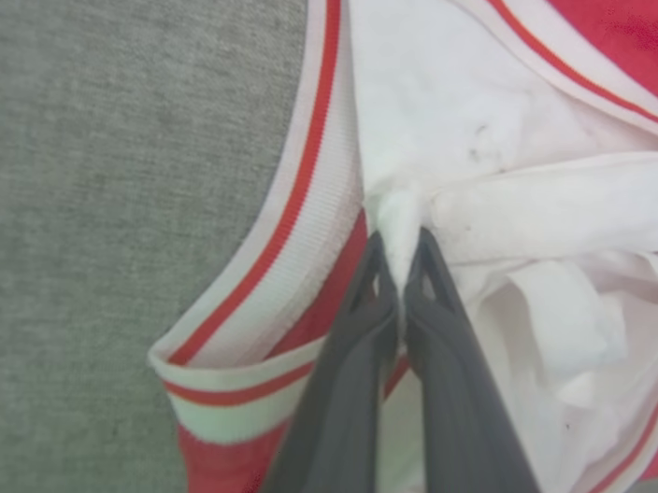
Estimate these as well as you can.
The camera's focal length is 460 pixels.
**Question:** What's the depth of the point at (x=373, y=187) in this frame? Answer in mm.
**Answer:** 112

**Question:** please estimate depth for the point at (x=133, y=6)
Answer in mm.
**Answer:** 104

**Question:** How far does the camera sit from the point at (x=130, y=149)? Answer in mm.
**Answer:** 104

